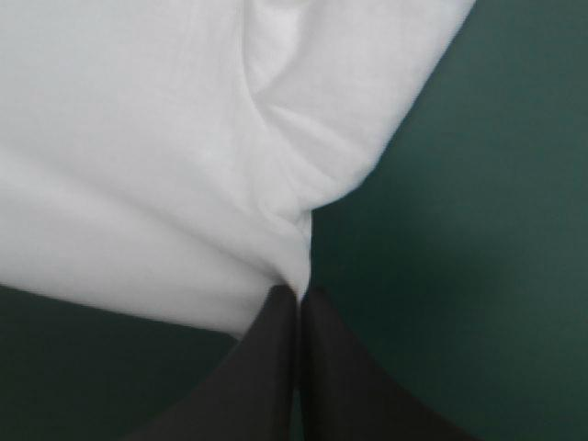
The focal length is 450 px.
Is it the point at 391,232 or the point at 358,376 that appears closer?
the point at 358,376

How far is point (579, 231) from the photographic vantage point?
0.512 ft

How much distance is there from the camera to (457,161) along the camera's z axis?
16.1 cm

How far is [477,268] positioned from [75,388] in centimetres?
16.5

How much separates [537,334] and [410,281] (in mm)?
47

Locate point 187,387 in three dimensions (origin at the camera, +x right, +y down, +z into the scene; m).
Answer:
(-0.041, 0.073, 0.178)

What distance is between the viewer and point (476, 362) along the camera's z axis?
0.165 metres

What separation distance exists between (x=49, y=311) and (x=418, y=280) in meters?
0.148

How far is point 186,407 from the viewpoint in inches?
2.63

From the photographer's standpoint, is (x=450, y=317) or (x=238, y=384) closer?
(x=238, y=384)

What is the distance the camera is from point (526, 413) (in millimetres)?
162

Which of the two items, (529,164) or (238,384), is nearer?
(238,384)

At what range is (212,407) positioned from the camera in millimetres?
67

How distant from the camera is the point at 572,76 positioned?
15.3cm

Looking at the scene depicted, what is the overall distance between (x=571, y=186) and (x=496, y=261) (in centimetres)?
3.5

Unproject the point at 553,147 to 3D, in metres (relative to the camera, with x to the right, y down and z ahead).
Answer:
(0.089, -0.018, 0.156)

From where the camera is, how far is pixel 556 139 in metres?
0.155
